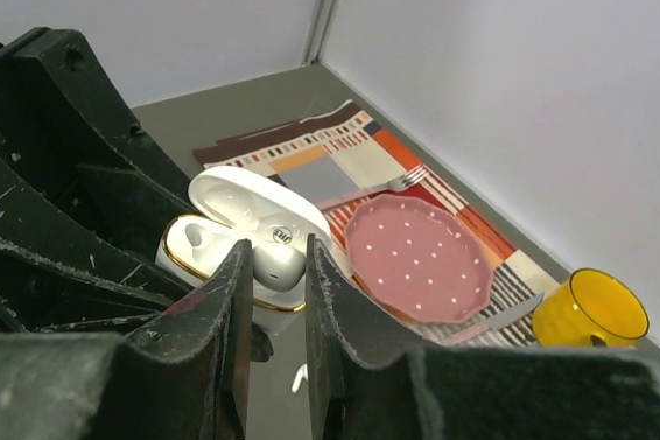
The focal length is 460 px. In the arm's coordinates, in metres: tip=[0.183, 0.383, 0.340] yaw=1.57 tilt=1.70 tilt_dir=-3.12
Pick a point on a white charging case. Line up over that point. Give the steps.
White charging case: pixel (241, 203)
Spot straight below the gripper: (280, 251)
Error right in the picture ≈ -0.014 m
Error up in the picture ≈ 0.017 m
Picture right, in the arm's axes = (cos(yaw), sin(yaw)) = (cos(1.57), sin(1.57)) = (0.001, 1.000)
Picture up, in the arm's axes = (-sin(yaw), cos(yaw)) = (-1.000, 0.001)
Move = error right × picture right + error up × picture up = -0.014 × (0.001, 1.000) + 0.017 × (-1.000, 0.001) = (-0.017, -0.014) m
Goal = tip + move = (0.183, 0.383) + (-0.017, -0.014) = (0.166, 0.369) m
Distance to move = √((-0.017)² + (-0.014)²) = 0.022 m
Lined up before moving (within 0.02 m)? 0.022 ≥ 0.02, so no
